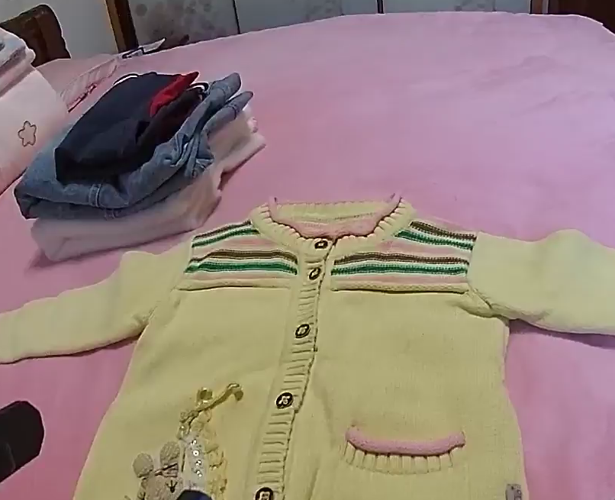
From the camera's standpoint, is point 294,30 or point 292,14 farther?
point 292,14

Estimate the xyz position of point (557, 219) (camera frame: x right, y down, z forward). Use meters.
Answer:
(0.241, -0.039, 0.414)

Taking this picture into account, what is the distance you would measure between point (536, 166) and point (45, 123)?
1067mm

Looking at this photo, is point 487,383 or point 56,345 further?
point 56,345

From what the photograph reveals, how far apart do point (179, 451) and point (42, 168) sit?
413 millimetres

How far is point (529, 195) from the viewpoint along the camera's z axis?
453 millimetres

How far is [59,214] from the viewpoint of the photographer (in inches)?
21.15

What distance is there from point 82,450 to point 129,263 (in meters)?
0.21

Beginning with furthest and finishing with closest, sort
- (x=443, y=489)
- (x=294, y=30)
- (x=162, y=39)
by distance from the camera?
(x=162, y=39) → (x=294, y=30) → (x=443, y=489)

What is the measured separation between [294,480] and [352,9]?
86.17 inches

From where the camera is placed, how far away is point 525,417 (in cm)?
26.0

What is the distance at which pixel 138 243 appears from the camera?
1.787 ft

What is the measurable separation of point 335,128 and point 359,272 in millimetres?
341

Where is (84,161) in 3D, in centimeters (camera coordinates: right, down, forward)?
(-26.5, -11.5, 50.2)

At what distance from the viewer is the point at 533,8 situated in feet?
5.86

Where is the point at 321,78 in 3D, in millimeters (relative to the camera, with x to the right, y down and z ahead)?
(13, -346, 895)

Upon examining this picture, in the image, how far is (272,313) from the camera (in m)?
0.38

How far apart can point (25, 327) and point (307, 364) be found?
0.35 m

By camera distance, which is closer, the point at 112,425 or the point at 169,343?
the point at 112,425

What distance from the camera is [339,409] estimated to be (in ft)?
0.95

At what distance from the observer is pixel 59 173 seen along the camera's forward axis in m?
0.51

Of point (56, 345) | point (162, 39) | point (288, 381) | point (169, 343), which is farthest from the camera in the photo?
point (162, 39)

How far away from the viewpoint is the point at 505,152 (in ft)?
1.75
